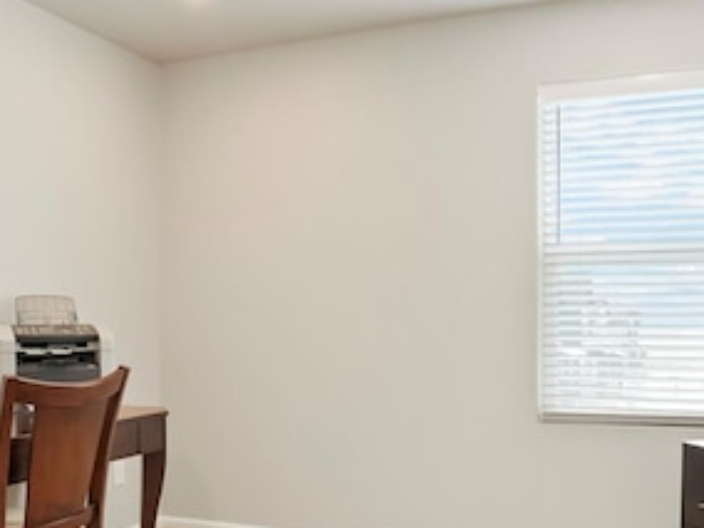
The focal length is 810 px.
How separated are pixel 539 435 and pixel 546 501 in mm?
293

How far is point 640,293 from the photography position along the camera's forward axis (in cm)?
337

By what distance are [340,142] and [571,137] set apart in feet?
3.57

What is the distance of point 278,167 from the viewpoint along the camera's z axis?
4.06 m

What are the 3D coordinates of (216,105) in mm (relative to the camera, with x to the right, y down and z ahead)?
(-691, -809, 4245)

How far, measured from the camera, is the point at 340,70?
395 centimetres

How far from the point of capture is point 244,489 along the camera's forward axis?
4032 mm

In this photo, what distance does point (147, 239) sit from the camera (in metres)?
4.24

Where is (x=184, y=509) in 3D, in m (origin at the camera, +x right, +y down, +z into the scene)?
(-0.87, 1.28, 4.16)

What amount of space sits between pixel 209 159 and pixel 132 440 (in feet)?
5.60

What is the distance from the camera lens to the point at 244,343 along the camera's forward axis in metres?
4.10

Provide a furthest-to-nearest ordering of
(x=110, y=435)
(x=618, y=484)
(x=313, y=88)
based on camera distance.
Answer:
(x=313, y=88) > (x=618, y=484) > (x=110, y=435)

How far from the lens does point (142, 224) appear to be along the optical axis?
421cm

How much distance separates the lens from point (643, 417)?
10.9ft

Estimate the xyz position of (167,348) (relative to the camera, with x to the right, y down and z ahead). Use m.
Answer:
(-0.97, 0.45, 4.29)

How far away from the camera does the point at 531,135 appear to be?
3557 mm

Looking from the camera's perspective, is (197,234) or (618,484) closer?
(618,484)

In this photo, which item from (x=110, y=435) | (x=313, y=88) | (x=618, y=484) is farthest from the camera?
(x=313, y=88)

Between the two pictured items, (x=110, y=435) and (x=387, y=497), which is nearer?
(x=110, y=435)

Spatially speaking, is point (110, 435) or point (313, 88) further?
point (313, 88)

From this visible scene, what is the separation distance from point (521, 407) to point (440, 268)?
0.73 m

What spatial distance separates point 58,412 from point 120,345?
1667 mm

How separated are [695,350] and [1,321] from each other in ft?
9.37
